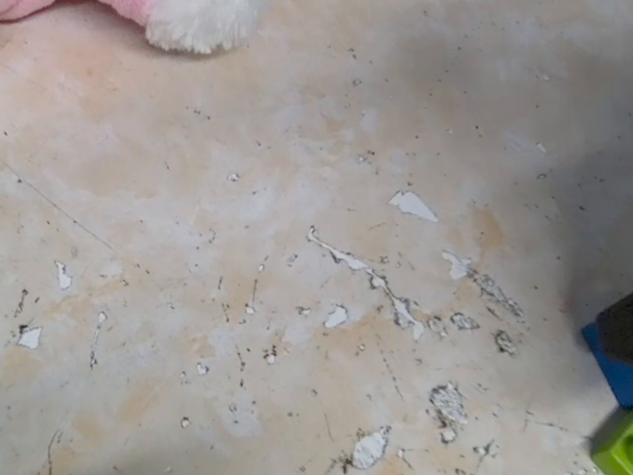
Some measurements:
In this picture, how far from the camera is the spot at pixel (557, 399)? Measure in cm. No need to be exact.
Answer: 24
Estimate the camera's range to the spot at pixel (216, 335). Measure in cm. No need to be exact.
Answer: 21
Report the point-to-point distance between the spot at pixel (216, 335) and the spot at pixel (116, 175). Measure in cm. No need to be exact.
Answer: 7
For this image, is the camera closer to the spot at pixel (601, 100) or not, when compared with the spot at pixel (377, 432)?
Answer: No
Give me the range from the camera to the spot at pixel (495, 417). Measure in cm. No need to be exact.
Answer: 23
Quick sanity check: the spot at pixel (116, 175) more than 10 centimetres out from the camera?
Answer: Yes
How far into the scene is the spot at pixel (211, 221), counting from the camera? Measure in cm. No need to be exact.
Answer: 23
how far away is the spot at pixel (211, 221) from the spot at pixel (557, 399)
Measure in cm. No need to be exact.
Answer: 15
